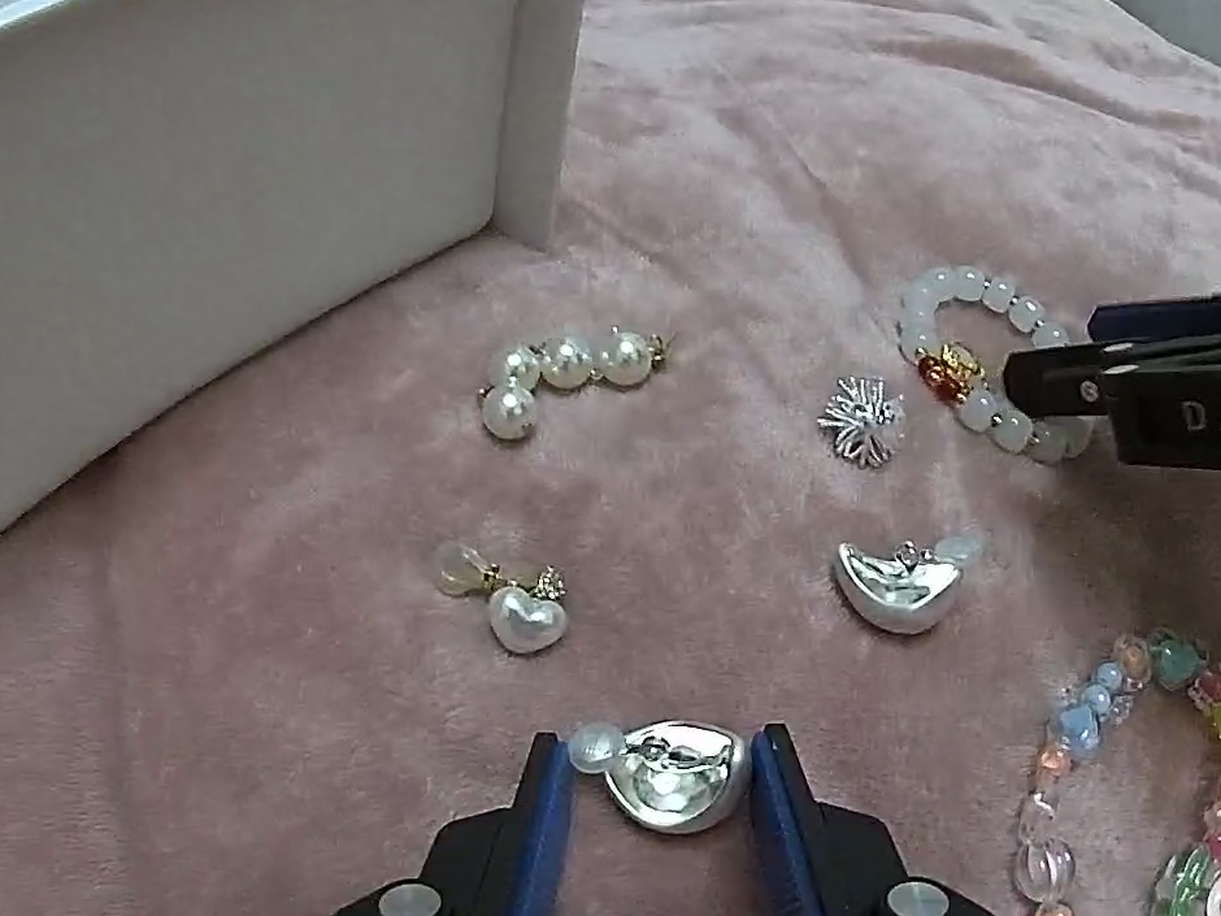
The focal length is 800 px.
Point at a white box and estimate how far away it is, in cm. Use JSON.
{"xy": [31, 207], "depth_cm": 9.1}
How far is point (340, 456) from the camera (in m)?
0.153
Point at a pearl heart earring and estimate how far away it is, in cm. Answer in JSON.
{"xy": [518, 603], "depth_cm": 13.6}
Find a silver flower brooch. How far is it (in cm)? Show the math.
Pixel: (863, 421)
Opposite edges: (827, 401), (899, 437)
Apparent size = sqrt((899 - 827)^2 + (437 - 401)^2) = 80 px
Physical size: about 1.8 cm
Depth = focal length * physical size / apparent size = 800 * 1.8 / 80 = 18.0 cm
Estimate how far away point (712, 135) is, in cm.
24.3
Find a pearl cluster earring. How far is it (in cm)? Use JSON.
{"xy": [570, 376], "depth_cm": 16.8}
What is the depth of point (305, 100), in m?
0.127
